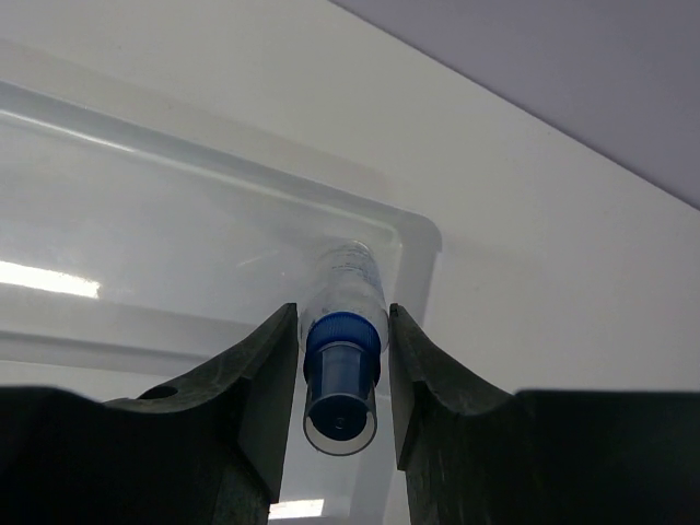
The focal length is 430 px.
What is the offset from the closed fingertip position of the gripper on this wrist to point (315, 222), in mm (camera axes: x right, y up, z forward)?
(-20, 41, 107)

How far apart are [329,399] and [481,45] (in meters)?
0.256

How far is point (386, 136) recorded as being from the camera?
0.282 metres

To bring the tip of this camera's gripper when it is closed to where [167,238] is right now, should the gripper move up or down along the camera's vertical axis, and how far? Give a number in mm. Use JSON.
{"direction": "up", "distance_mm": 30}

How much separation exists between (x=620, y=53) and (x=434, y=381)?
0.266 m

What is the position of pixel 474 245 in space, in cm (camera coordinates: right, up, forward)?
(8.5, 1.0, 31.8)

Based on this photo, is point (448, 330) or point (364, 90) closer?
point (364, 90)

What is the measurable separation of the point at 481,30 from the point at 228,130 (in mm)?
163

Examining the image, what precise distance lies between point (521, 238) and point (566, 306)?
7.9cm

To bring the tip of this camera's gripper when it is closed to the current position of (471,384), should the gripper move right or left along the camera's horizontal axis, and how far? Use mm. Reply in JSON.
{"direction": "right", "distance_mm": 27}

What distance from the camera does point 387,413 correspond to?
0.281 metres

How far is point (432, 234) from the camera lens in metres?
0.300

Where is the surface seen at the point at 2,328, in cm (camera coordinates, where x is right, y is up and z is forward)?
(-15.7, -3.0, 18.6)

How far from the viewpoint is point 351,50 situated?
26.9 cm

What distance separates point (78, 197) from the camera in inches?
7.92

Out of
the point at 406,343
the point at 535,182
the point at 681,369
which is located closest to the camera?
the point at 406,343

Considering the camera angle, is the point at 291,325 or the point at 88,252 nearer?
the point at 291,325

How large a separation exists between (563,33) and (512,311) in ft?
0.636

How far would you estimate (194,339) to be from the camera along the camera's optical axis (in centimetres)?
22.5

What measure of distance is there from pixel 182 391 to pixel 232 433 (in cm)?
1.1

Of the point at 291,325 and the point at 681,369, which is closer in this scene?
the point at 291,325

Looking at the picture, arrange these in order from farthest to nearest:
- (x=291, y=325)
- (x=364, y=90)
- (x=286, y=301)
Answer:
(x=364, y=90) > (x=286, y=301) > (x=291, y=325)

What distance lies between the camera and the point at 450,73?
0.306 m

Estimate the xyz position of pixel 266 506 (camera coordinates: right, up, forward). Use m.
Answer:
(-0.022, -0.058, 0.100)

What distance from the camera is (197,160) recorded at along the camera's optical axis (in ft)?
0.732

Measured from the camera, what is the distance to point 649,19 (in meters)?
0.224

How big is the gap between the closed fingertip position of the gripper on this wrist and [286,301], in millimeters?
106
